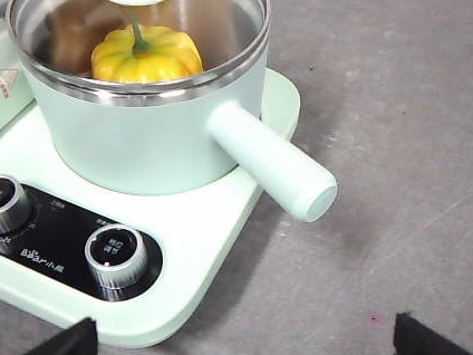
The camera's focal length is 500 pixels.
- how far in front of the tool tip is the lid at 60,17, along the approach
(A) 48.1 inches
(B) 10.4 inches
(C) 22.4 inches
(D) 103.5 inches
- B
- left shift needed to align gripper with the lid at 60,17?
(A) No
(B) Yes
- B
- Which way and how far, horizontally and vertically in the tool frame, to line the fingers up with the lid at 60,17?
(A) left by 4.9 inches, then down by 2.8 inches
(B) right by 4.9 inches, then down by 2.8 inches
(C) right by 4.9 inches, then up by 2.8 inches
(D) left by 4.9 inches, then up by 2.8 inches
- D
